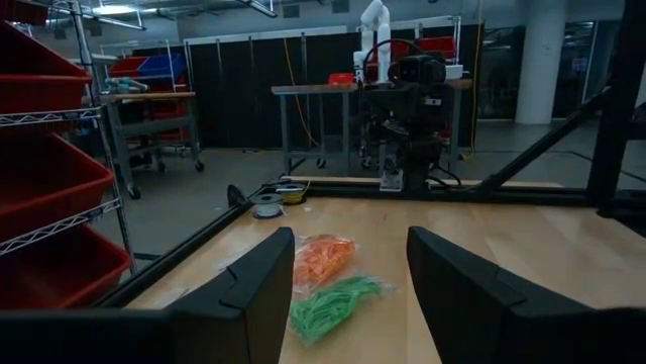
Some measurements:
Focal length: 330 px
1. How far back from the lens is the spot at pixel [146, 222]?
The depth is 2.50 meters.
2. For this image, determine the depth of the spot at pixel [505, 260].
0.48 meters, roughly.
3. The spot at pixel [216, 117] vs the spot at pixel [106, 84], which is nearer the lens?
The closer one is the spot at pixel [106, 84].
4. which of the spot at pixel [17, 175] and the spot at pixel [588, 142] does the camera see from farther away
The spot at pixel [588, 142] is farther.
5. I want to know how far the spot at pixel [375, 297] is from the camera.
It's about 0.41 meters away.
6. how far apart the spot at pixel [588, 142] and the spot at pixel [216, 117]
It's about 5.24 meters.
